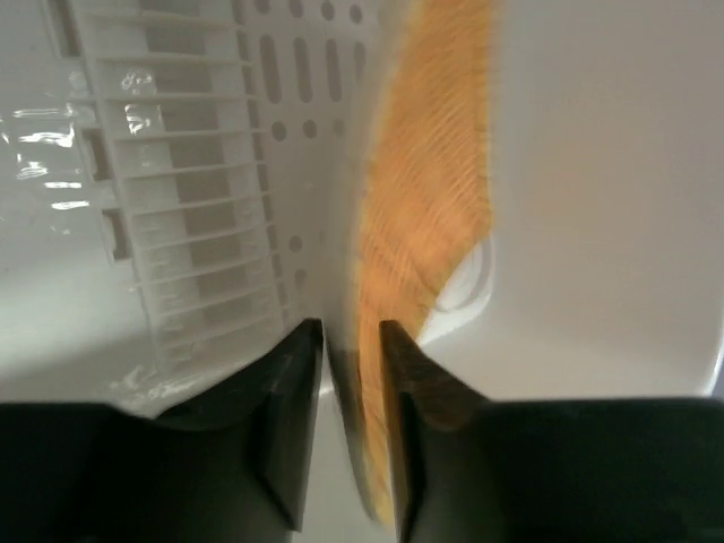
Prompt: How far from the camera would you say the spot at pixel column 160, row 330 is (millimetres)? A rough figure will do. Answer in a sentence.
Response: It's about 190 millimeters away.

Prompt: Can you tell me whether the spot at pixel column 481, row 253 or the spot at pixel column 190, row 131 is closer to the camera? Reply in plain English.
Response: The spot at pixel column 190, row 131, by the look of it.

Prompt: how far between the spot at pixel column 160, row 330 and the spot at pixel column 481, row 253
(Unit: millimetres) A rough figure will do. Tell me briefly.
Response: Around 229 millimeters.

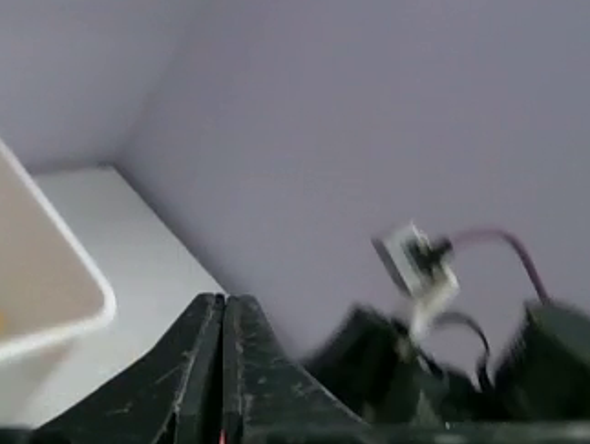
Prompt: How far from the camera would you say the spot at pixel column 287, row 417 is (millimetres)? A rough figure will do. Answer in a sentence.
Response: It's about 82 millimeters away.

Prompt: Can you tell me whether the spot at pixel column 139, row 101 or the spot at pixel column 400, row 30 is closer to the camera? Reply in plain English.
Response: The spot at pixel column 400, row 30, by the look of it.

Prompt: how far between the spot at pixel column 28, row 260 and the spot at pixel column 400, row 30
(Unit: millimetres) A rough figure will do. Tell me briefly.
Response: Around 482 millimeters.

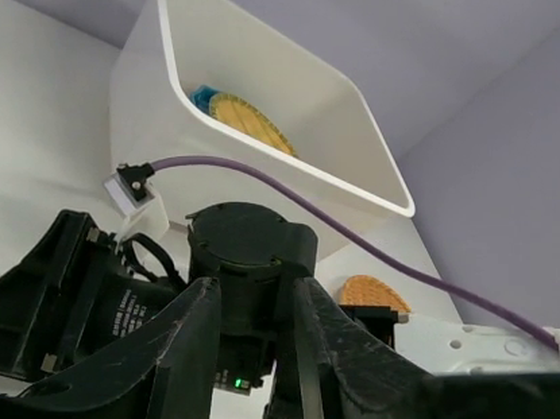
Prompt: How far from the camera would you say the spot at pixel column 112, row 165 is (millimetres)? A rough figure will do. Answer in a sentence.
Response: It's about 564 millimeters away.

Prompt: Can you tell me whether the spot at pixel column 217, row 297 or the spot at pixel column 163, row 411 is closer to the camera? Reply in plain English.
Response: The spot at pixel column 163, row 411, by the look of it.

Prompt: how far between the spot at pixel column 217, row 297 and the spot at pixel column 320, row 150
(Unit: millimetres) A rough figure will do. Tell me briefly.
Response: Around 656 millimeters.

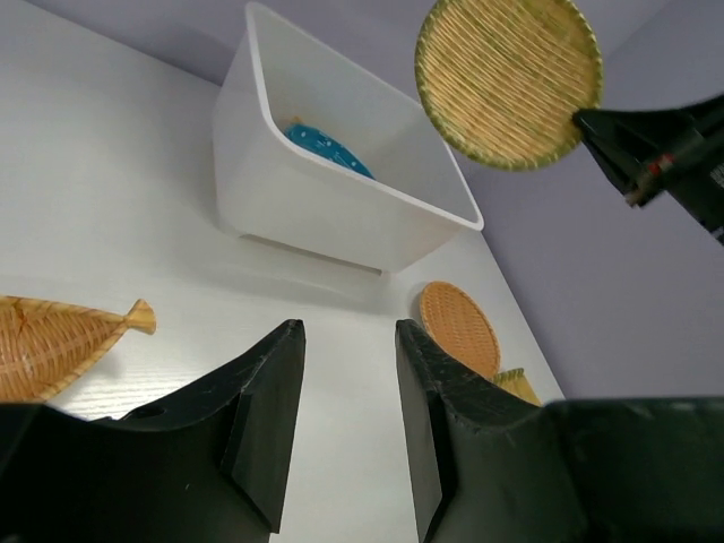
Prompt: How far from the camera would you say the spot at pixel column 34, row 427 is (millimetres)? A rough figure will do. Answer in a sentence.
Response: It's about 35 millimeters away.

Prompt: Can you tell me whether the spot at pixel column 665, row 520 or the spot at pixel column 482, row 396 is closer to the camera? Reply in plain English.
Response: The spot at pixel column 665, row 520, by the look of it.

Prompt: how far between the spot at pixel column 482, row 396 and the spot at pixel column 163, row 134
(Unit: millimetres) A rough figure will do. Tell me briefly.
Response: Around 583 millimeters.

